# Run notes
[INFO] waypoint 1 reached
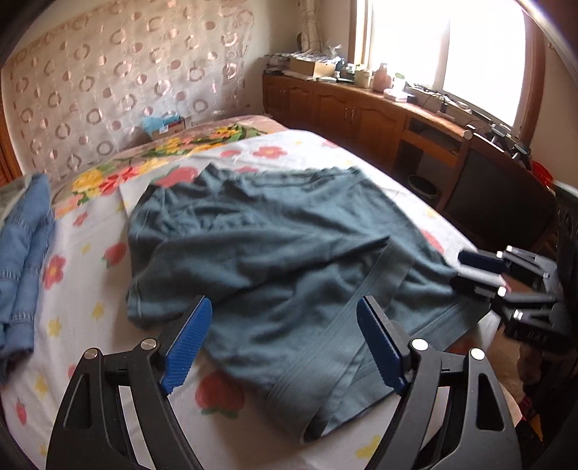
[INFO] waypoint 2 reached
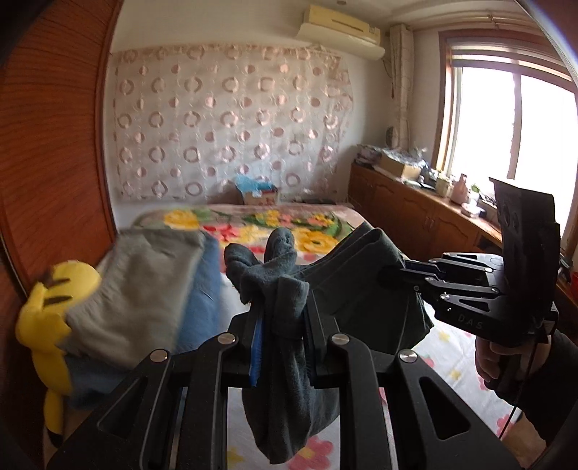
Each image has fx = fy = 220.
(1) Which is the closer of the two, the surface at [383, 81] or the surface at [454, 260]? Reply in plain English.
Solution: Should be the surface at [454, 260].
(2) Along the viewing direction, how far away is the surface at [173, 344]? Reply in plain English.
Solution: Its depth is about 6.1 inches.
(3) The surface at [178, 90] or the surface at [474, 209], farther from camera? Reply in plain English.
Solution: The surface at [178, 90], I'd say.
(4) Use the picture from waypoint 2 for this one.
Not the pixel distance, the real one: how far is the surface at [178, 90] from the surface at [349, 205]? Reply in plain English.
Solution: Roughly 75.5 inches.
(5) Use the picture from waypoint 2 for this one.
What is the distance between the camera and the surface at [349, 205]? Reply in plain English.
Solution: 86.2 inches, roughly.
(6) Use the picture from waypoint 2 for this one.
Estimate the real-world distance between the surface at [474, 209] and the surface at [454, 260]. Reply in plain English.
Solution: That's roughly 58.7 inches.
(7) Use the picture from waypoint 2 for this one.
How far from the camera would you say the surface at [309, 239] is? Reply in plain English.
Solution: Somewhere near 44.0 inches.
